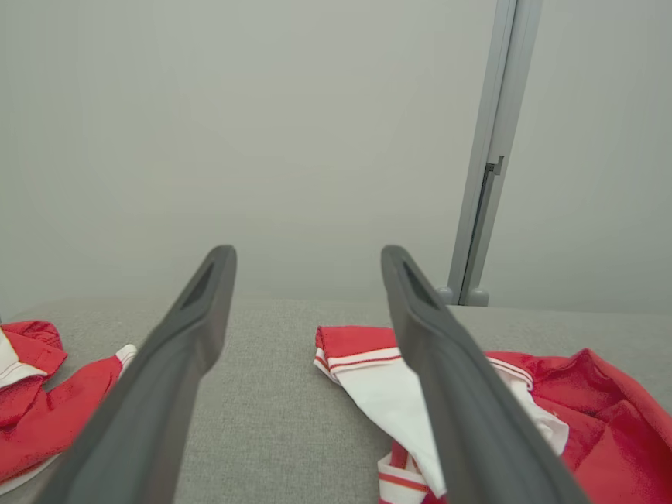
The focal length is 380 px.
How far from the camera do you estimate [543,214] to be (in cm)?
70.0

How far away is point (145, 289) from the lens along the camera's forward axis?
2.440 feet

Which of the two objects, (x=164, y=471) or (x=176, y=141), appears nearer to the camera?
(x=164, y=471)

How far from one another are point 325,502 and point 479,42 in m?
0.64

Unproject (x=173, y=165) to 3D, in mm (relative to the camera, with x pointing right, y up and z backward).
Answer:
(-288, 153, -654)

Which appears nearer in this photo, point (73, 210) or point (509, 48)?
point (509, 48)

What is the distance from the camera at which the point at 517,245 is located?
0.72 m

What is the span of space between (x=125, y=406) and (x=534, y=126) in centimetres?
72.6

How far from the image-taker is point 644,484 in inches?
8.57

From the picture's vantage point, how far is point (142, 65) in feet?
1.93

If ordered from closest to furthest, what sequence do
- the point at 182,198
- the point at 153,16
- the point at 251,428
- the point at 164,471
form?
the point at 164,471 < the point at 251,428 < the point at 153,16 < the point at 182,198

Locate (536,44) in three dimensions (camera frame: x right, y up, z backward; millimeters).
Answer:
(318, 329, -588)

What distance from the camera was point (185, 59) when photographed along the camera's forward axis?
1.925 feet

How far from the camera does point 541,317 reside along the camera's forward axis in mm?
444

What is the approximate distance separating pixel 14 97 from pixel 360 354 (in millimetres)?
733

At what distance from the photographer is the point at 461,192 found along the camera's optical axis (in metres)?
0.68

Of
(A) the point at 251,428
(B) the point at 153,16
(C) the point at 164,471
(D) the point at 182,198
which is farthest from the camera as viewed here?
(D) the point at 182,198

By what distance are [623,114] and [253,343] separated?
2.292ft

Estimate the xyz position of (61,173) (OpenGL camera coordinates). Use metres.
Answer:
(-0.501, 0.143, -0.655)

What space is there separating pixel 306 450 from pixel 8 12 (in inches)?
31.00

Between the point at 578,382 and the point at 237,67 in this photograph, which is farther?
the point at 237,67

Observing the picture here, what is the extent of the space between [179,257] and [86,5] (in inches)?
17.64

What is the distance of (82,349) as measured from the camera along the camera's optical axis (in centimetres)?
34.5
